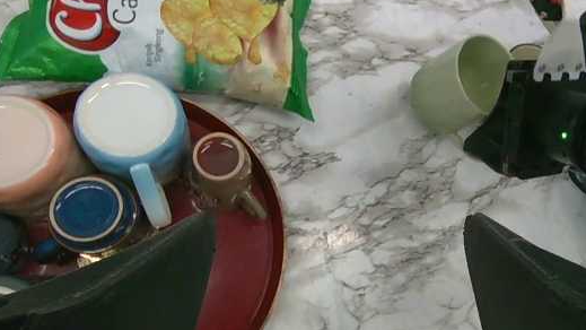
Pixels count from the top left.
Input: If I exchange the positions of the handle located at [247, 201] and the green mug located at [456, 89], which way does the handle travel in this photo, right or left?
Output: Right.
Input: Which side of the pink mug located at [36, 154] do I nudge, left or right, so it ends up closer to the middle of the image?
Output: Left.
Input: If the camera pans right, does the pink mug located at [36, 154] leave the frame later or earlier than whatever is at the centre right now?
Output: Earlier.
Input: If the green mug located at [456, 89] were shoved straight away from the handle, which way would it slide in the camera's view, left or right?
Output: Right.
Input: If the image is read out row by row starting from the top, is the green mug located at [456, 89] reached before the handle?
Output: Yes.
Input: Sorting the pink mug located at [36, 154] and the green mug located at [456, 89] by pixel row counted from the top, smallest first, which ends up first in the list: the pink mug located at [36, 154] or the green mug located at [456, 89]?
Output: The green mug.
